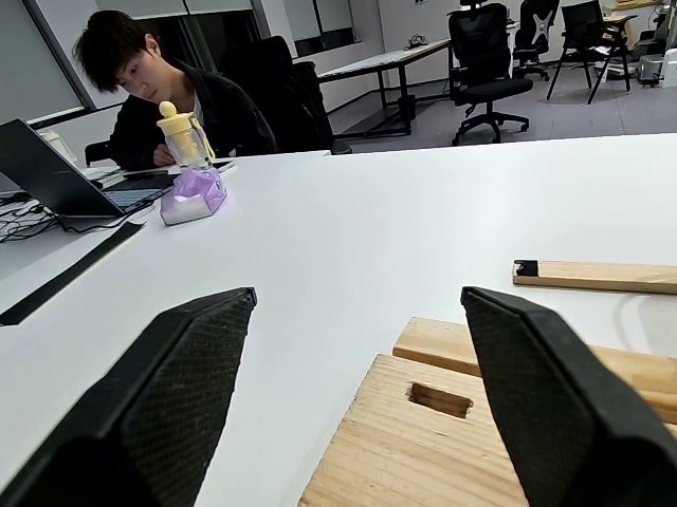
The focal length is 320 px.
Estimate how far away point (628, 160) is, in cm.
43.7
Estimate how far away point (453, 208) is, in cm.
43.2
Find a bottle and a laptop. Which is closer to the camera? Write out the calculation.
Bottle: at (188, 147), depth ≈ 75.1 cm
Laptop: at (74, 187), depth ≈ 68.2 cm
Depths: 68.2 < 75.1
Closer: laptop
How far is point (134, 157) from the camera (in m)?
1.059
